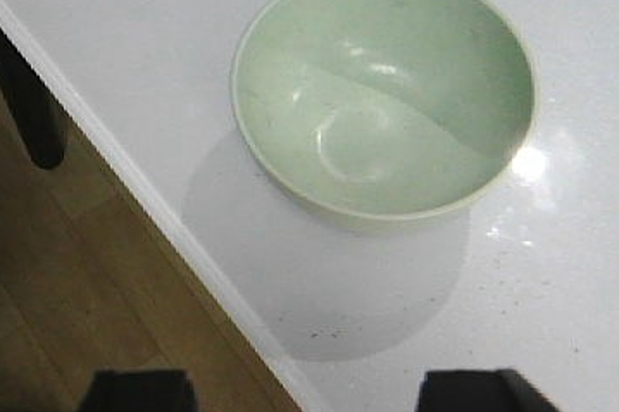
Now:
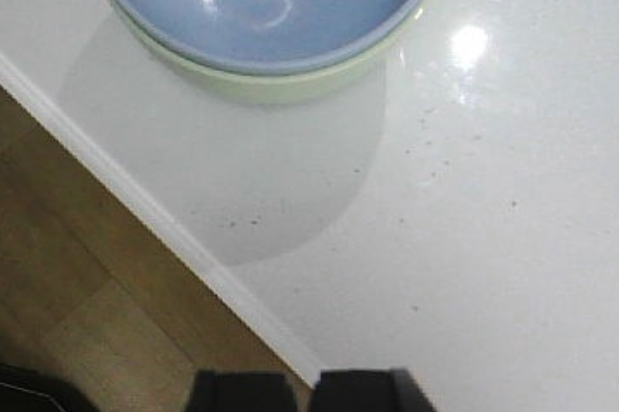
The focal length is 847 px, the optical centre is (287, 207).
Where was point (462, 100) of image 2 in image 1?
[535, 247]
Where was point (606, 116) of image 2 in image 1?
out of view
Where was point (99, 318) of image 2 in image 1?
hidden
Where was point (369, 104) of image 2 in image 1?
[450, 240]
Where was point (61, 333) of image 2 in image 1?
hidden
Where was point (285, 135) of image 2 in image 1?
[370, 259]
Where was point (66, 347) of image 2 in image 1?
out of view
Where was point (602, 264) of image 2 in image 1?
out of view
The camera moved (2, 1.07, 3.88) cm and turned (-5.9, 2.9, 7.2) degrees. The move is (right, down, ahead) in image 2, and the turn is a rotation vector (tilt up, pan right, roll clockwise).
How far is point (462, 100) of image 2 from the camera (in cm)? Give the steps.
In image 1: (535, 247)
Lens distortion: small
Corrected for the turn = (535, 247) rotated by (5.9, -2.9, -7.2) degrees = (487, 132)
Disparity in y = 132 - 100 = 32 px
Pixels from centre = 132 - 207 = -75 px
Depth = (focal length * move down - pixels from centre * move ahead) / disparity = (847 * 1.07 - (-75) * 3.88) / 32 = (906.29 - (-291)) / 32 = 1197.29 / 32 = 37.4 cm
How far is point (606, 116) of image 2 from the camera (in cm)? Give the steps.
In image 1: out of view, so can't triangulate
Estimated depth ~ 36.4 cm
